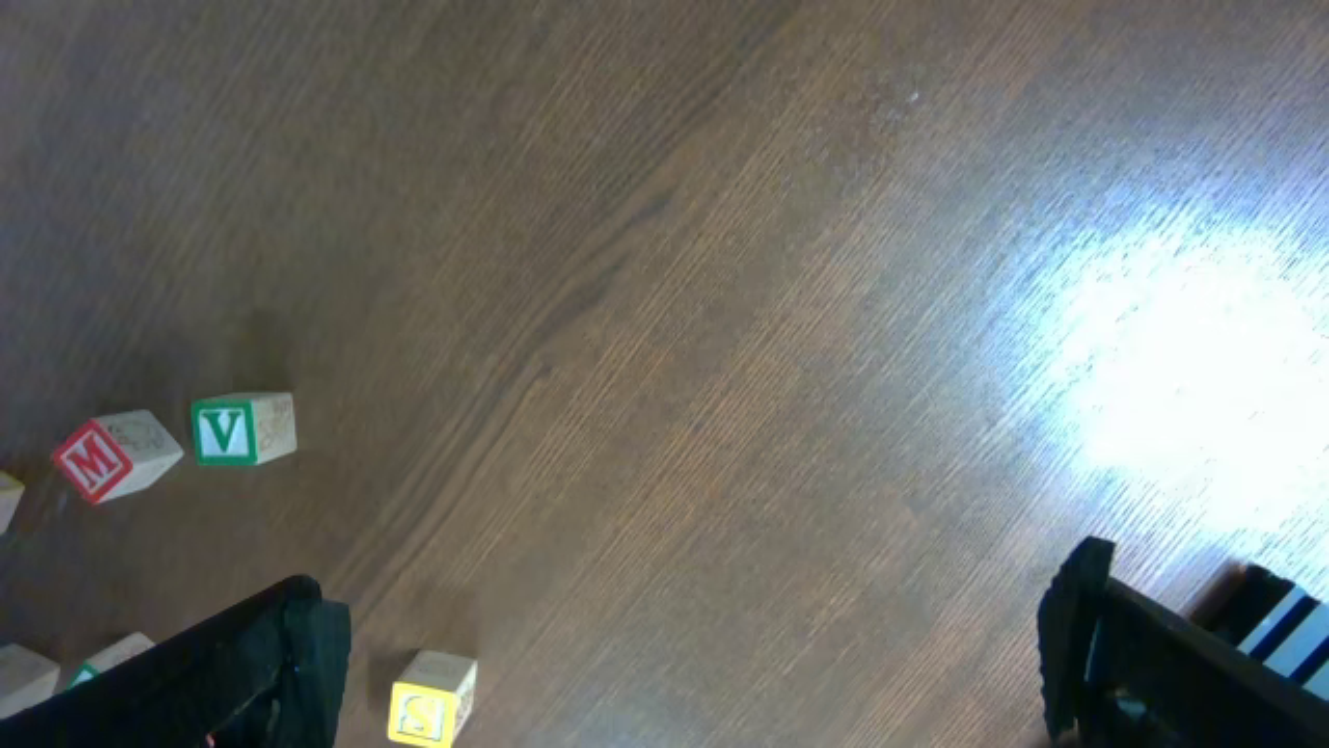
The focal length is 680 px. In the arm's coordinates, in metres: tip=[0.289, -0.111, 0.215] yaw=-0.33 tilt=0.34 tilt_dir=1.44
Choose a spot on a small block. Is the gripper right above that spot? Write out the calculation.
Small block: pixel (437, 684)
Where the gripper would land: (693, 401)
Error right in the picture ≈ -0.119 m
Error up in the picture ≈ -0.134 m
Picture right, in the arm's axes = (cos(yaw), sin(yaw)) = (cos(-0.33), sin(-0.33)) = (0.946, -0.324)
Picture up, in the arm's axes = (-sin(yaw), cos(yaw)) = (0.324, 0.946)
Move = error right · picture right + error up · picture up = -0.119 · (0.946, -0.324) + (-0.134) · (0.324, 0.946) = (-0.156, -0.088) m
New position = tip + move = (0.289, -0.111) + (-0.156, -0.088) = (0.133, -0.199) m
Distance to move = √((-0.156)² + (-0.088)²) = 0.179 m
Lined up (within 0.02 m)? 0.179 ≥ 0.02, so no
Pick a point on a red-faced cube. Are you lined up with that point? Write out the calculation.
Red-faced cube: pixel (121, 449)
Where the gripper would land: (693, 401)
Error right in the picture ≈ -0.265 m
Error up in the picture ≈ -0.024 m
Picture right, in the arm's axes = (cos(yaw), sin(yaw)) = (cos(-0.33), sin(-0.33)) = (0.946, -0.324)
Picture up, in the arm's axes = (-sin(yaw), cos(yaw)) = (0.324, 0.946)
Move = error right · picture right + error up · picture up = -0.265 · (0.946, -0.324) + (-0.024) · (0.324, 0.946) = (-0.258, 0.063) m
New position = tip + move = (0.289, -0.111) + (-0.258, 0.063) = (0.031, -0.048) m
Distance to move = √((-0.258)² + 0.063²) = 0.266 m
Lined up (within 0.02 m)? 0.266 ≥ 0.02, so no
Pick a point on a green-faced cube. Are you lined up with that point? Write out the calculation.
Green-faced cube: pixel (241, 422)
Where the gripper would land: (693, 401)
Error right in the picture ≈ -0.205 m
Error up in the picture ≈ -0.010 m
Picture right, in the arm's axes = (cos(yaw), sin(yaw)) = (cos(-0.33), sin(-0.33)) = (0.946, -0.324)
Picture up, in the arm's axes = (-sin(yaw), cos(yaw)) = (0.324, 0.946)
Move = error right · picture right + error up · picture up = -0.205 · (0.946, -0.324) + (-0.010) · (0.324, 0.946) = (-0.197, 0.057) m
New position = tip + move = (0.289, -0.111) + (-0.197, 0.057) = (0.092, -0.054) m
Distance to move = √((-0.197)² + 0.057²) = 0.205 m
Lined up (within 0.02 m)? 0.205 ≥ 0.02, so no
